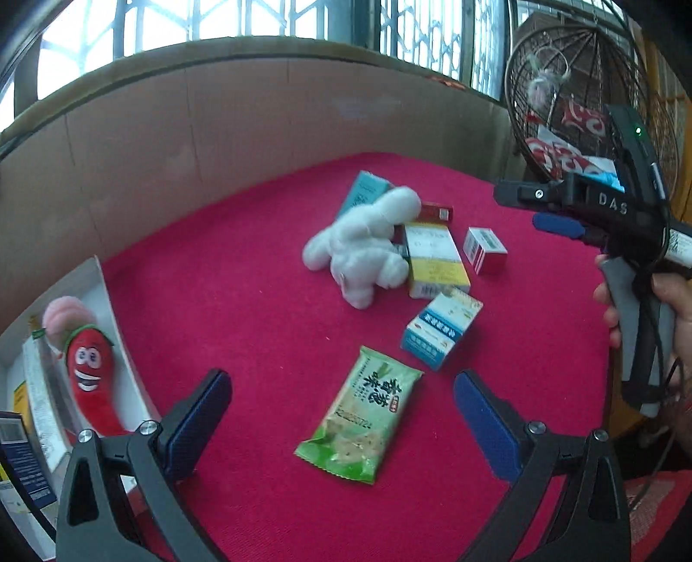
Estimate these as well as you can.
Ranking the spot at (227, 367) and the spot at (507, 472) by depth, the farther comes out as the spot at (227, 367).
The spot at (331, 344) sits 0.206 m from the camera.
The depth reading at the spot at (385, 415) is 0.155 m.
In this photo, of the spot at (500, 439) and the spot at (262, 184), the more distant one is the spot at (262, 184).
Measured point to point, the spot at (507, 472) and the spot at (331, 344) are 0.162 m apart.
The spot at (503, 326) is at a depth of 0.216 m.
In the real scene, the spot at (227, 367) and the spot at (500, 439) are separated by 0.186 m, point to point.
